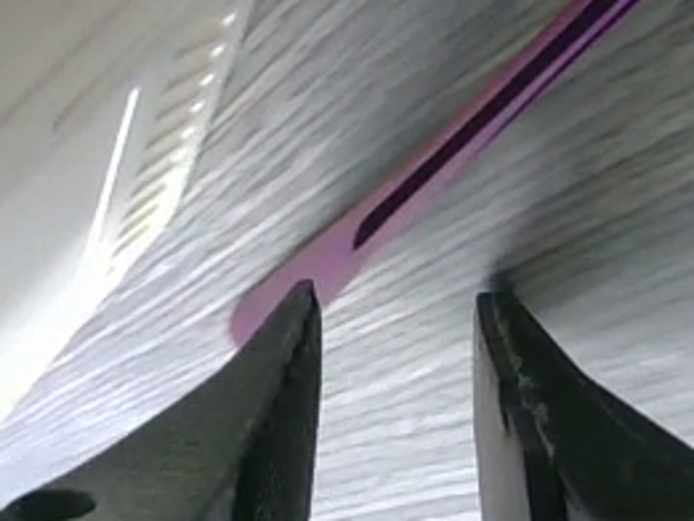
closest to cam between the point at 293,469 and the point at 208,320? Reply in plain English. Of the two, the point at 293,469 and the point at 208,320, the one nearest the camera is the point at 293,469.
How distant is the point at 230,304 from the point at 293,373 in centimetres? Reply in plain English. Taking depth into account, the point at 293,373 and the point at 230,304 are 8.0 cm apart.
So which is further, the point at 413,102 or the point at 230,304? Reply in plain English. Of the point at 413,102 and the point at 230,304, the one farther from the camera is the point at 230,304.
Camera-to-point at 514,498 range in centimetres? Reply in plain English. The distance between the camera and the point at 514,498 comes out to 9.1 cm.
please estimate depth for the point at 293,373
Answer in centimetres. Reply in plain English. As far as I can tell, the point at 293,373 is 11.2 cm from the camera.
